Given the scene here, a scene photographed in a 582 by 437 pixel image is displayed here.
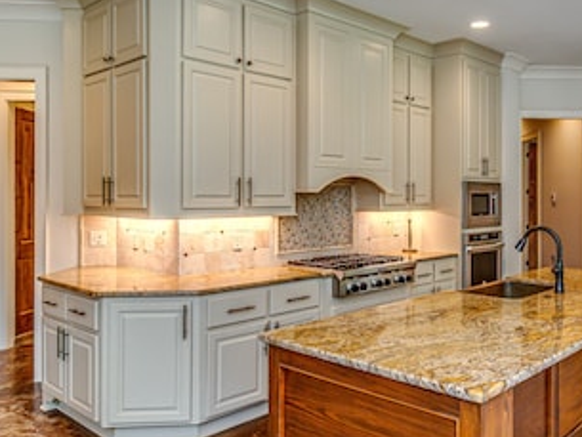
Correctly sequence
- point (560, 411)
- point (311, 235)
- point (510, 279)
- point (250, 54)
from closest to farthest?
1. point (560, 411)
2. point (510, 279)
3. point (250, 54)
4. point (311, 235)

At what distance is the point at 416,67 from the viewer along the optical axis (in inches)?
186

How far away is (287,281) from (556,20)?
108 inches

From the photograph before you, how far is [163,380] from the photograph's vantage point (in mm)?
3212

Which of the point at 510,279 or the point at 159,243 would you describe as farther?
the point at 159,243

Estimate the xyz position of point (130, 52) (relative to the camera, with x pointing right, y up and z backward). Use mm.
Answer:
(-882, 949, -3520)

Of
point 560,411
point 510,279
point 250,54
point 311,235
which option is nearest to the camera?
point 560,411

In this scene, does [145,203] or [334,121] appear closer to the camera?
[145,203]

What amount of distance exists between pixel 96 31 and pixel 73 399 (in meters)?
2.18

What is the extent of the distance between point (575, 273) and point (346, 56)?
212 centimetres

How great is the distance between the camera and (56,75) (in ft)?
13.9

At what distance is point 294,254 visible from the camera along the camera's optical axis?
4217mm

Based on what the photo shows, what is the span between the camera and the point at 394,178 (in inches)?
180

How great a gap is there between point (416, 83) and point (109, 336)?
302 cm

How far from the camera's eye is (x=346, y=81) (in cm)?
407

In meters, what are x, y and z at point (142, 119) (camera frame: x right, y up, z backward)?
(-0.79, 0.55, -3.42)

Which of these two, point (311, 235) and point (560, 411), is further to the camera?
point (311, 235)

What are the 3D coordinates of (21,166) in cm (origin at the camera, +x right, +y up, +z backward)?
(-240, 48, -586)

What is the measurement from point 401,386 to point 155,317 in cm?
185

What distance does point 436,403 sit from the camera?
1571 mm

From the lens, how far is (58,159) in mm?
4209

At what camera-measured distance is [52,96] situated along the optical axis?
4260 millimetres

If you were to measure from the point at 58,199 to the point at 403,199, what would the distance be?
2474 millimetres
